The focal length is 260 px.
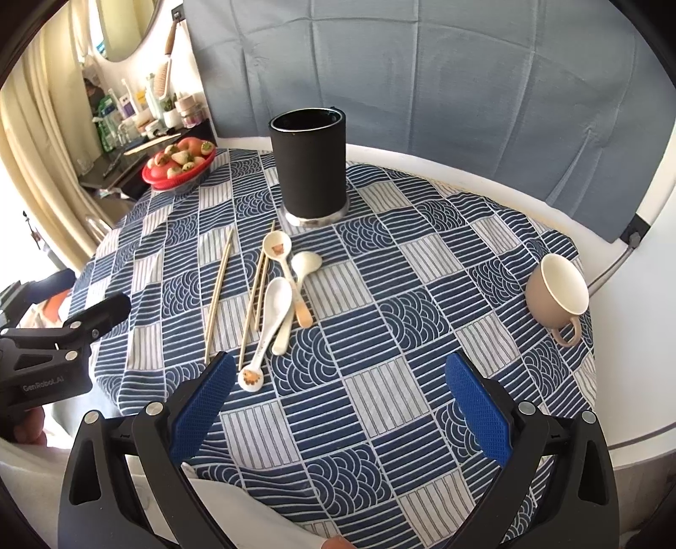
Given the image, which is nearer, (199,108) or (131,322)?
(131,322)

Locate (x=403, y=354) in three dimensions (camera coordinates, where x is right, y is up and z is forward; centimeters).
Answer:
(7.6, -8.5, 28.5)

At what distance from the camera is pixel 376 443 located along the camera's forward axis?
0.230 metres

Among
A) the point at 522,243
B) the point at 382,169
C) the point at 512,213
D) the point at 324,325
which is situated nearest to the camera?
the point at 324,325

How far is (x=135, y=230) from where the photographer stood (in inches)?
17.11

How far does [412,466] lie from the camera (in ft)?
0.697

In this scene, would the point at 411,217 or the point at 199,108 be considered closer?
the point at 411,217

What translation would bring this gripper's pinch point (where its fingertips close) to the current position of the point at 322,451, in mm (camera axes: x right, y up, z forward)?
(-16, -140, 98)

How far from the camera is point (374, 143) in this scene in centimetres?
52.4

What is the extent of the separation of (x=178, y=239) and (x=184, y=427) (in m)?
0.437

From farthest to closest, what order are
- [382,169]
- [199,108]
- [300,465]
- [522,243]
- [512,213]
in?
1. [199,108]
2. [382,169]
3. [512,213]
4. [522,243]
5. [300,465]

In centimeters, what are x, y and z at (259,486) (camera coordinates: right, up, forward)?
(-8.2, -21.6, 20.1)

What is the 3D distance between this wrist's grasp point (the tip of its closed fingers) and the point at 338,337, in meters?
0.175

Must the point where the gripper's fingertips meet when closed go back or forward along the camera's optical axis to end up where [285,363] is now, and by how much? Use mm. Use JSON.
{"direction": "forward", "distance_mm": 155}

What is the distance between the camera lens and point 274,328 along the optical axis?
301mm

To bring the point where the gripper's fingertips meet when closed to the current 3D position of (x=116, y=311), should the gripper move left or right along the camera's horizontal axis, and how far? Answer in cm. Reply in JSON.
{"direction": "left", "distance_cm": 13.8}

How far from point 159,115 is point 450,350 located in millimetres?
1001

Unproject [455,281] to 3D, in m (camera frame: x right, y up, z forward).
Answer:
(0.165, 0.000, 0.339)

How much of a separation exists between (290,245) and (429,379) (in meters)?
0.259

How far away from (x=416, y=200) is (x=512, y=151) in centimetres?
24.4

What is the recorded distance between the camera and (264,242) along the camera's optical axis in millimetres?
370

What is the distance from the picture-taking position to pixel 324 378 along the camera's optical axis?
0.901 ft

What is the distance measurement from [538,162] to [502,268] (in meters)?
0.270

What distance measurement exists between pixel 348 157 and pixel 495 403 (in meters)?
0.570

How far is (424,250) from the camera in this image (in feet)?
1.213

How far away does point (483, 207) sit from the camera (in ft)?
1.355

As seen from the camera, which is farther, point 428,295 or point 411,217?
point 411,217
